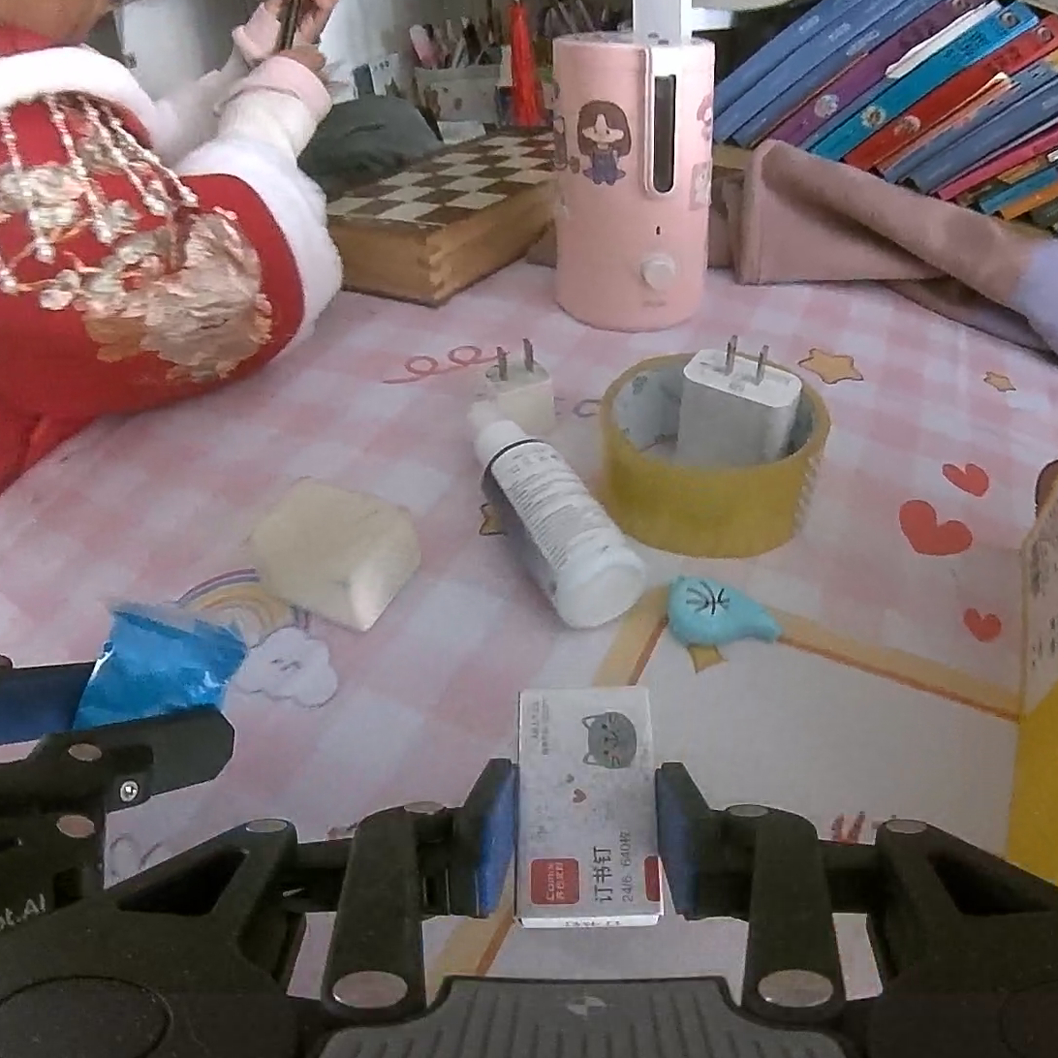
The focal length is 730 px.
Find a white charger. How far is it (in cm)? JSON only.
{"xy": [733, 401], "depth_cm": 25.9}
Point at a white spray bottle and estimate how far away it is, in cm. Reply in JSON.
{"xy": [553, 519], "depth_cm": 24.2}
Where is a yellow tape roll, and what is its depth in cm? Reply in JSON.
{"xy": [718, 504], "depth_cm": 25.4}
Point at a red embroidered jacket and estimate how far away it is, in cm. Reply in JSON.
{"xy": [64, 262], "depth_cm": 23.6}
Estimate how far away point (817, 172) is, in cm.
40.1
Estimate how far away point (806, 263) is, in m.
0.414
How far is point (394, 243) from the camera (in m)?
0.387
